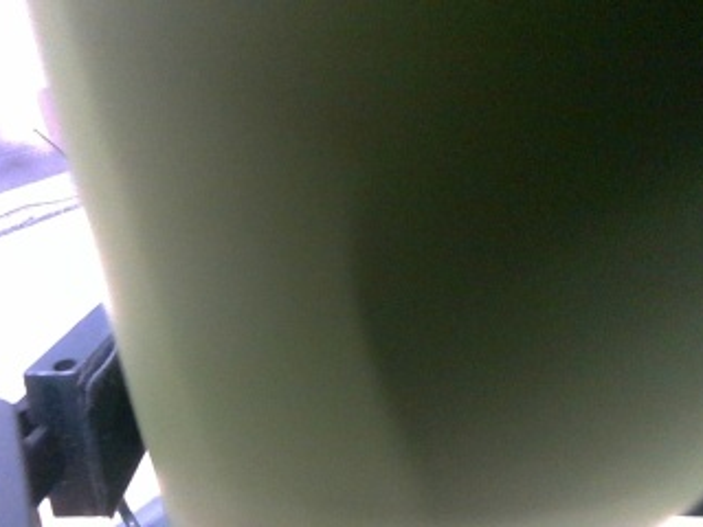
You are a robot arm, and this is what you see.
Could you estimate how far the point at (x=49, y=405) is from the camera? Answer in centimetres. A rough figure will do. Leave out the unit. 6
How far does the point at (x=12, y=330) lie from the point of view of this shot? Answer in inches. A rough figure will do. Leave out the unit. 9
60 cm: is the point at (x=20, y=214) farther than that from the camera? Yep
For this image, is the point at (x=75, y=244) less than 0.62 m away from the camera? Yep
